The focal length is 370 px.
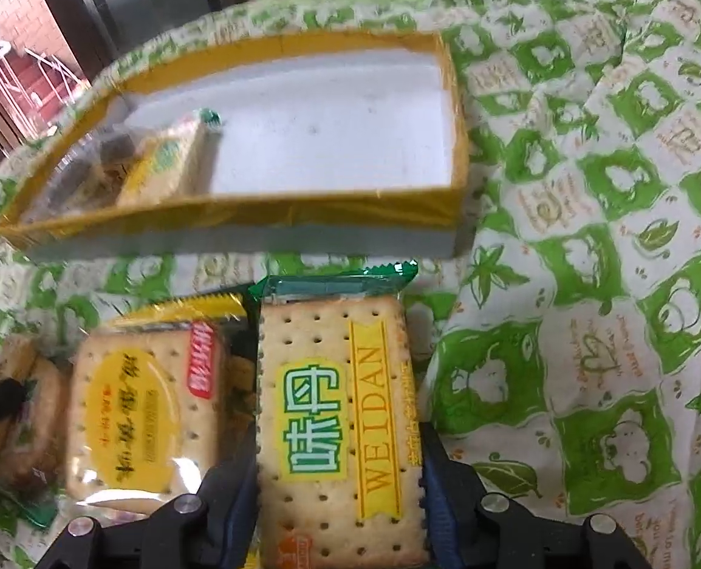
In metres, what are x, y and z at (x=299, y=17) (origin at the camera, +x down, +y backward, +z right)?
(-0.237, -0.265, -0.042)

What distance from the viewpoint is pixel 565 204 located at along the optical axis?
0.499ft

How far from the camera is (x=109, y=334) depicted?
0.126 meters

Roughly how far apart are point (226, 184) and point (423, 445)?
0.569ft

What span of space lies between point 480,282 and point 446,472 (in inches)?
3.21

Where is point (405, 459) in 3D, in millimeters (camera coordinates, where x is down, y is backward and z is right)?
(46, -91, 15)

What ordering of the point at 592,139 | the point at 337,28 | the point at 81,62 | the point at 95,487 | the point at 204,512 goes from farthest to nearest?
the point at 81,62 > the point at 337,28 > the point at 592,139 > the point at 95,487 > the point at 204,512

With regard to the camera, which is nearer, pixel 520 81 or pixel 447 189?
pixel 447 189

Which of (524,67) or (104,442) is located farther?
(524,67)

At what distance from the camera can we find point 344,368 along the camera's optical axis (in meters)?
0.107

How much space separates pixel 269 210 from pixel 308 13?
252 millimetres

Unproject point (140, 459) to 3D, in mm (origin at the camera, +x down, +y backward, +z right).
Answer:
(56, -100, -70)

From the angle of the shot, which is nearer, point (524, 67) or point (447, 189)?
point (447, 189)

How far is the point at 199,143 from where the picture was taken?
8.36 inches

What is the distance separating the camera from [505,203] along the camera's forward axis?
0.160 metres

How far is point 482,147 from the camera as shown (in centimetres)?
19.7

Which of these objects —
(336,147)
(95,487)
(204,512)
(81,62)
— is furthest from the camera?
(81,62)

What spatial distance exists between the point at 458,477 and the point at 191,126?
241 millimetres

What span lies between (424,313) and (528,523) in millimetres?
93

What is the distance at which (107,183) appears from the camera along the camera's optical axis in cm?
20.4

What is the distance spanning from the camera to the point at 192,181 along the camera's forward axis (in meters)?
0.198

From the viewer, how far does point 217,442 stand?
0.108 meters

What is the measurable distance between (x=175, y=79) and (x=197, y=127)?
0.380ft
